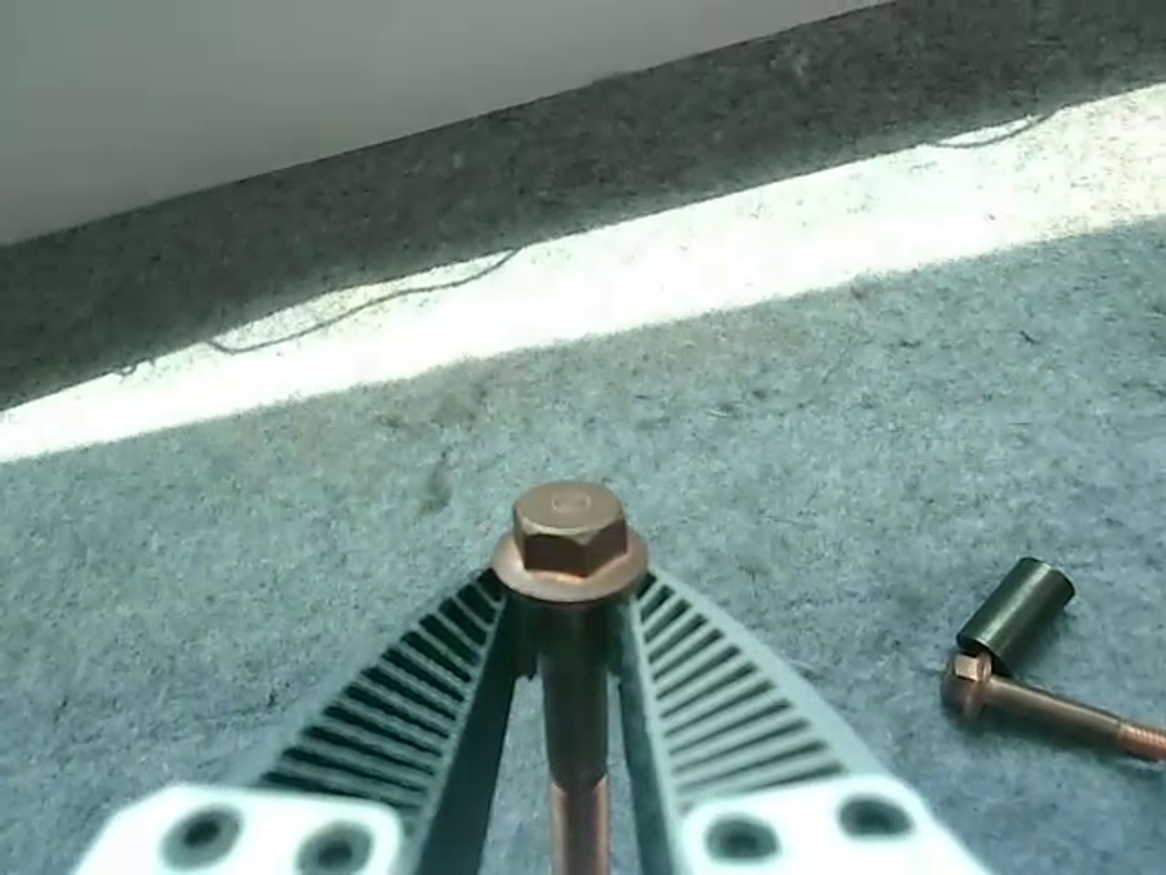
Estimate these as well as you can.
<question>If the copper bolt near 973,691 were slid sideways to the farther side edge of the photo, which edge would it reach, left or right?</question>
<answer>left</answer>
<question>Using clock directions with 12 straight ahead, is the copper bolt near 973,691 nearer 3 o'clock or 9 o'clock for someone behind the camera facing the same way?</question>
<answer>3 o'clock</answer>
